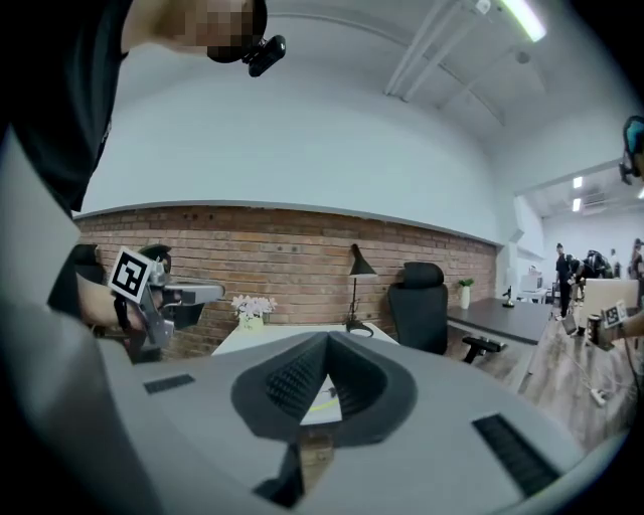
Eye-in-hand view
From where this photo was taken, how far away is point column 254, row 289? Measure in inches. 32.6 inches
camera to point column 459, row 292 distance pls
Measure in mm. 1185 millimetres
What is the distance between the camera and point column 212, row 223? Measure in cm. 79.5 centimetres
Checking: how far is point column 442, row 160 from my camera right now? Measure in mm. 1079 millimetres
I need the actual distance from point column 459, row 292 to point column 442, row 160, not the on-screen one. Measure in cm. 127.8 centimetres
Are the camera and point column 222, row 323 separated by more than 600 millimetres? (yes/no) yes
